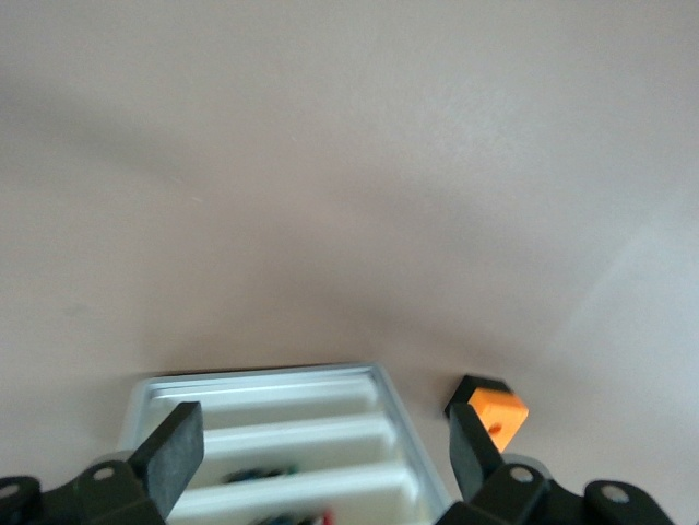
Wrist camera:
- the spot at [28, 412]/the spot at [523, 386] farther from lens: the spot at [523, 386]
- nearer item, the spot at [634, 387] vs the spot at [470, 230]: the spot at [470, 230]
- farther from camera (the spot at [250, 108] vs the spot at [409, 172]): the spot at [409, 172]
- camera depth of the spot at [399, 347]: 556 mm
- d(the spot at [409, 172], the spot at [28, 412]): 503 mm
